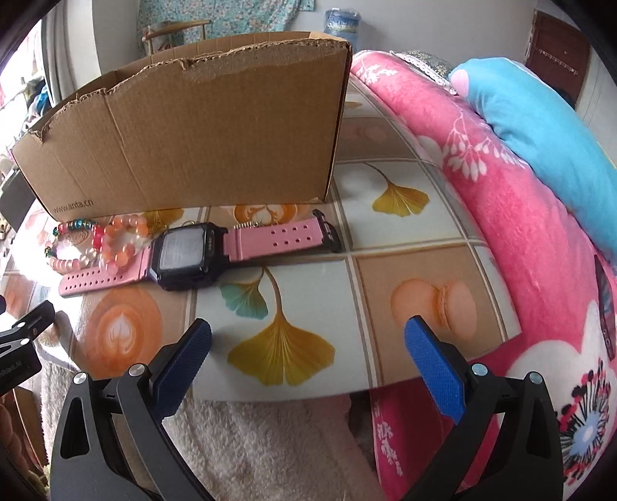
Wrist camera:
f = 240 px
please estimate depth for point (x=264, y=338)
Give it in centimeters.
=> About 12.0 centimeters.
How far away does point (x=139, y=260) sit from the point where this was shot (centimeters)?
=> About 13.8 centimeters.
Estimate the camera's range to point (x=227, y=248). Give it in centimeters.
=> About 13.7 centimeters.
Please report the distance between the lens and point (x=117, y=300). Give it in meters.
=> About 0.129 meters.
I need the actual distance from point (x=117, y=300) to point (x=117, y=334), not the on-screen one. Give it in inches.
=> About 1.0 inches.
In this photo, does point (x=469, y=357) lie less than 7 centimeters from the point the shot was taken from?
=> No.
